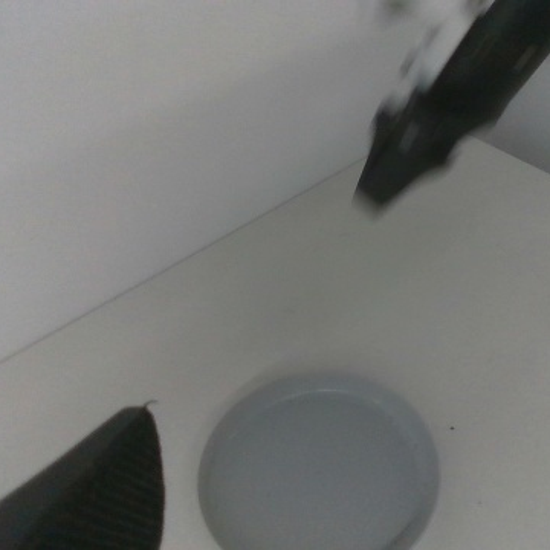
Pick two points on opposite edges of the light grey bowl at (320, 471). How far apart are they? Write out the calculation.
Real size ≈ 19.5 cm
Edge pixels: (202, 462), (436, 462)
Apparent size = 436 − 202 = 234 px
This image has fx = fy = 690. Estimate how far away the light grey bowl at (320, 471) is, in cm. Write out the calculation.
Distance = focal length × real size ÷ apparent size = 690 × 19.5 ÷ 234 = 57.5 cm
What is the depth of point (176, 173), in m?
0.690
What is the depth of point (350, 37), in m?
0.769
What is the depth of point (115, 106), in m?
0.605
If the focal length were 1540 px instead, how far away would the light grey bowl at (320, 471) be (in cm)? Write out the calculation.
Distance = focal length × real size ÷ apparent size = 1540 × 19.5 ÷ 234 = 128.3 cm
